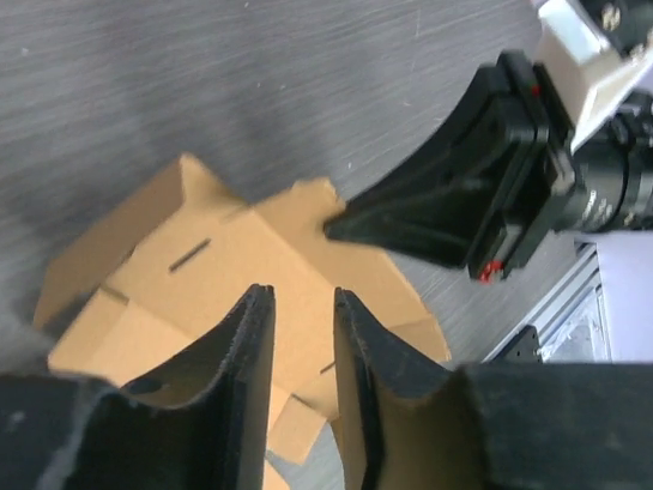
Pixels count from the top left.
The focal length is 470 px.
**What's the distance from my viewpoint to point x=352, y=354?
Options: 9.5 centimetres | 16.2 centimetres**
9.5 centimetres

**What's the distance from my viewpoint to point x=255, y=324?
Options: 10.9 centimetres | 19.4 centimetres**
10.9 centimetres

**What's the distance from my viewpoint to point x=543, y=318?
Options: 142.6 centimetres | 97.0 centimetres | 65.9 centimetres | 44.8 centimetres**
65.9 centimetres

